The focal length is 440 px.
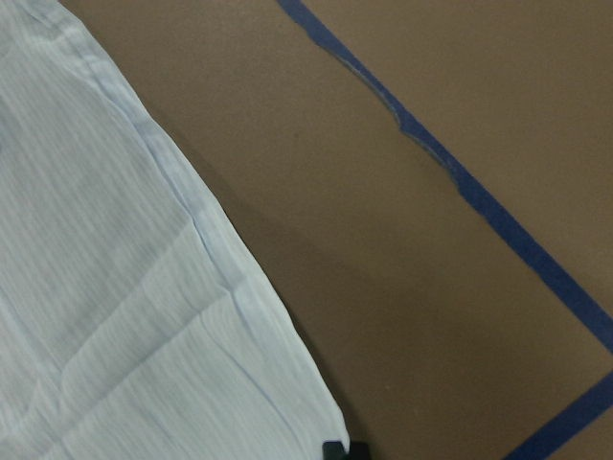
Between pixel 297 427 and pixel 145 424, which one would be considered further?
pixel 145 424

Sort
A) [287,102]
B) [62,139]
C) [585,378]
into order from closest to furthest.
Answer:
[585,378] < [287,102] < [62,139]

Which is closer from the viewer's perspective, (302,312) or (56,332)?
(302,312)

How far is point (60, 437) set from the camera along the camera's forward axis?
226mm

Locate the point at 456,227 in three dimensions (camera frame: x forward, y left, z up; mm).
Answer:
(205, -69, 0)

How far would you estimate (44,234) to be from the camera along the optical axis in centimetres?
24.5

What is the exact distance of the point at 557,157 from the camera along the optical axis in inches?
7.89

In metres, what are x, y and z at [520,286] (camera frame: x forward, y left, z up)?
(0.196, -0.094, -0.025)

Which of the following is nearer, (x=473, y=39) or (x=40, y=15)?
(x=473, y=39)

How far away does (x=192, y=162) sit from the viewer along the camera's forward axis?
23.7 cm

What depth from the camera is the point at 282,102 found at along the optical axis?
0.758ft

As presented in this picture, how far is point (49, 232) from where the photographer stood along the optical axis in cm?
24.5

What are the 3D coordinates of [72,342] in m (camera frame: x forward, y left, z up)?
(0.233, 0.124, -0.060)

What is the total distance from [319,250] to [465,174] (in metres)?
0.078

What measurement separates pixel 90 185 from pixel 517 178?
21.9 cm

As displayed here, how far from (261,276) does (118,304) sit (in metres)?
0.080

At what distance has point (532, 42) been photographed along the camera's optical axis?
0.690 feet

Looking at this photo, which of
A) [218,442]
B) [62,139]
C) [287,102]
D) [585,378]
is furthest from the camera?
[62,139]

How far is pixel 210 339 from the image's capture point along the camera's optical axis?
217mm

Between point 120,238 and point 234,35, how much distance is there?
12.6 centimetres

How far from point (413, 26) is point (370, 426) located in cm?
19.4

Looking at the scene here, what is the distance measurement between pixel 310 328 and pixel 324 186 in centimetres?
6.9

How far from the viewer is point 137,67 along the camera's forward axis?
9.91 inches
